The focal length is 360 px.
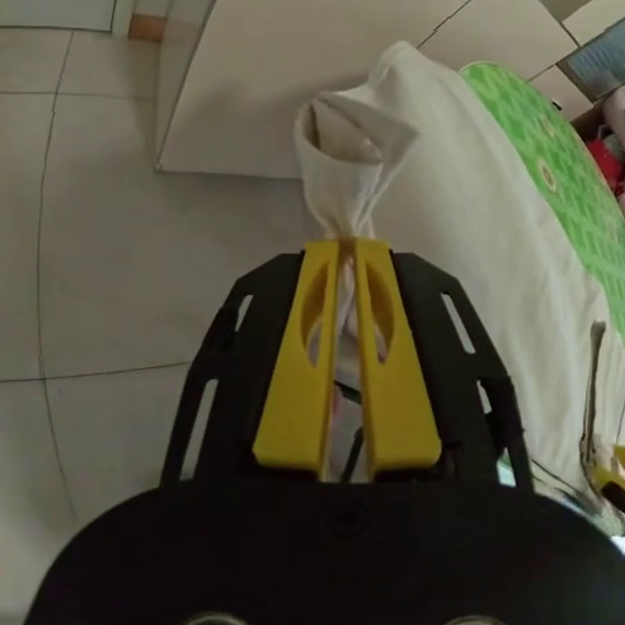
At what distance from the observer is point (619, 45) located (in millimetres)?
728

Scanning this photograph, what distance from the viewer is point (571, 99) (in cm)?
108.5

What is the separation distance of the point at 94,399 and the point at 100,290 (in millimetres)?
332

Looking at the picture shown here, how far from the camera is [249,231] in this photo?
1279 millimetres

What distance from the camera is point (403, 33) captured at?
2.320 ft

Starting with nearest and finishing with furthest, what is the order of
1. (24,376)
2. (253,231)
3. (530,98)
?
(530,98) → (24,376) → (253,231)

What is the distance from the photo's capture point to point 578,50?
781 mm

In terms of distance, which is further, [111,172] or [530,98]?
[111,172]

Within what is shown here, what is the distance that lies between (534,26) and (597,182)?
0.507m

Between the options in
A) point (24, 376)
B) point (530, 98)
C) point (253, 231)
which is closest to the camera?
point (530, 98)

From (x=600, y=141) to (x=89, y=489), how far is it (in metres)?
2.411

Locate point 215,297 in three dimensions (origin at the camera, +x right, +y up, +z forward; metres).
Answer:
(-0.327, 0.043, 1.181)

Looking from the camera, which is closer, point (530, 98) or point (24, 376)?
point (530, 98)

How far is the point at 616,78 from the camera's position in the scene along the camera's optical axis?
36.48 inches

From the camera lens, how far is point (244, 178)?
1.293 metres

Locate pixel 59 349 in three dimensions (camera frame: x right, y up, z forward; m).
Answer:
(-0.758, -0.141, 0.931)

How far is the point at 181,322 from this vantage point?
1116 millimetres

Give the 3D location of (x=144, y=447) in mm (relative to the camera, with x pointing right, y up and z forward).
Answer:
(-507, -424, 1001)

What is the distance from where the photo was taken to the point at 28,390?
87.5 centimetres

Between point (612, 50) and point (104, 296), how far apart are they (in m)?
1.971

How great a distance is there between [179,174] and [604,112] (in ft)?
6.298

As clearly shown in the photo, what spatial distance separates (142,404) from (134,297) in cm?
32.9

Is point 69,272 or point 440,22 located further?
point 69,272
